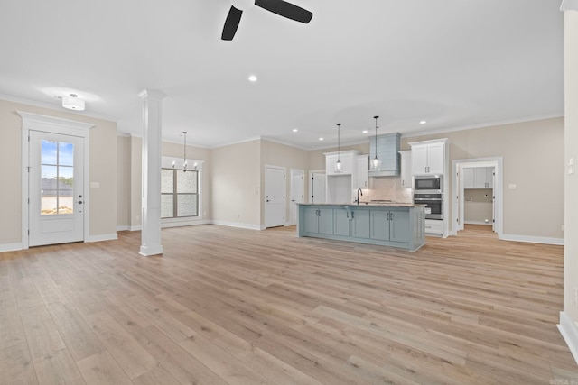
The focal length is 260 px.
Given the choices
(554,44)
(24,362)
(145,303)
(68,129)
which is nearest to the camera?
(24,362)

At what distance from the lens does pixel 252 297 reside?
2.76 m

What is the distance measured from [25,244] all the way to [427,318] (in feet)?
22.8

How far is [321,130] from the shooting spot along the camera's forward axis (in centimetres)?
736

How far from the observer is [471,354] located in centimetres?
177

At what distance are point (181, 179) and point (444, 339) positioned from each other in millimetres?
8722

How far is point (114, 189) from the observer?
6.24 meters

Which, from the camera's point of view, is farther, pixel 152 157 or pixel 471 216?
pixel 471 216

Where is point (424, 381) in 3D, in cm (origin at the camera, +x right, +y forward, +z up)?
(79, 150, -110)

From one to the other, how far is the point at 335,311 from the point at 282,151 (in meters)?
7.03

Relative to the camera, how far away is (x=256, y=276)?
3.46 meters

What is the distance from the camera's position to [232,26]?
250 cm

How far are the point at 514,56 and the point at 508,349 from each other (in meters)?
3.61

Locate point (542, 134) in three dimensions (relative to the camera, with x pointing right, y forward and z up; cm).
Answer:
(578, 588, 132)

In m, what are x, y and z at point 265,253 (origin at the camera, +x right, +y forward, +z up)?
(-0.44, 4.78, -1.14)

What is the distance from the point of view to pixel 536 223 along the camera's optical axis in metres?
5.91

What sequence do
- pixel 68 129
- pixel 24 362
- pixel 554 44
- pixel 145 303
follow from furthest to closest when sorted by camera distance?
pixel 68 129, pixel 554 44, pixel 145 303, pixel 24 362

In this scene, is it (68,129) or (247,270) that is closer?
(247,270)

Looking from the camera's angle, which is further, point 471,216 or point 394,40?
point 471,216

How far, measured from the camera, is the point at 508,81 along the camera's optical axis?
4.16 metres

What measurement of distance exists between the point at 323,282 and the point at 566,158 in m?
2.55

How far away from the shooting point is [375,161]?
6195 millimetres

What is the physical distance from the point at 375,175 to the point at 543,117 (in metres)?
3.93
